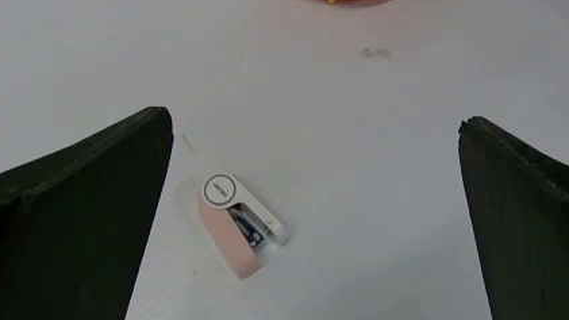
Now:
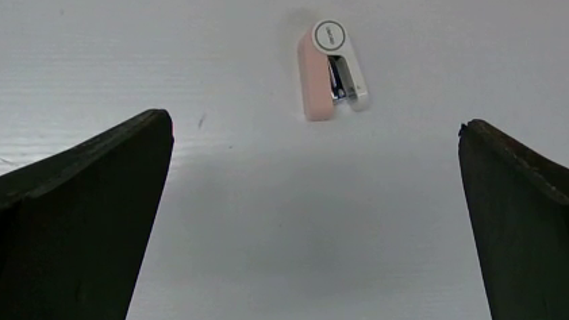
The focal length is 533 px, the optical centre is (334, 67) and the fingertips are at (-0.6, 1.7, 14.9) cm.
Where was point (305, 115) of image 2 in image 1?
[235, 275]
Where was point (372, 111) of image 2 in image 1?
[297, 237]
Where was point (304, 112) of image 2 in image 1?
[233, 273]
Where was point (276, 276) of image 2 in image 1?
out of view
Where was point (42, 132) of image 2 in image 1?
out of view
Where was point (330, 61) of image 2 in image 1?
[232, 213]
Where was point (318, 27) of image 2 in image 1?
[205, 188]
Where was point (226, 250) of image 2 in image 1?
out of view
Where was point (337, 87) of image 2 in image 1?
[250, 233]
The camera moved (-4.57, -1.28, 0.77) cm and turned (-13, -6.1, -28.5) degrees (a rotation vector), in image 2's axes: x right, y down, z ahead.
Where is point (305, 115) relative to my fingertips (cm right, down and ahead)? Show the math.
In image 1: (235, 275)
Lens distortion: small
With the camera's turn undone = (235, 275) rotated by (13, 6.1, 28.5) degrees = (242, 94)
Parallax in x = 242 - 305 = -63 px
Pixels from centre = 242 - 334 = -92 px
Depth = (focal length × move right - pixels from centre × move ahead) / parallax = (533 × (-4.57) - (-92) × 0.77) / (-63) = (-2435.81 - (-70.84)) / (-63) = -2364.97 / (-63) = 37.5 cm
Right of the camera = (x - centre x) × depth / focal length = (305 - 334) × 37.5 / 533 = -2.0 cm
Down from the camera = (y - centre y) × depth / focal length = (115 - 67) × 37.5 / 533 = 3.4 cm
From the fingertips = (right, down, depth) - fingertips = (-2.0, 3.4, 37.5) - (-0.6, 1.7, 14.9) = (-1.4, 1.7, 22.6) cm
Is that point where the fingertips would close? no
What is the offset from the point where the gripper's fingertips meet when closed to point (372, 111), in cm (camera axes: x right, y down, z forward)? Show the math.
In image 1: (297, 237)
Lens distortion: small
With the camera's turn undone = (297, 237) rotated by (13, 6.1, 28.5) degrees = (308, 92)
Parallax in x = 308 - 372 = -64 px
Pixels from centre = 308 - 334 = -26 px
Depth = (focal length × move right - pixels from centre × move ahead) / parallax = (533 × (-4.57) - (-26) × 0.77) / (-64) = (-2435.81 - (-20.02)) / (-64) = -2415.79 / (-64) = 37.7 cm
Right of the camera = (x - centre x) × depth / focal length = (372 - 334) × 37.7 / 533 = 2.7 cm
Down from the camera = (y - centre y) × depth / focal length = (111 - 67) × 37.7 / 533 = 3.1 cm
From the fingertips = (right, down, depth) - fingertips = (2.7, 3.1, 37.7) - (-0.6, 1.7, 14.9) = (3.3, 1.4, 22.8) cm
Is that point where the fingertips would close? no
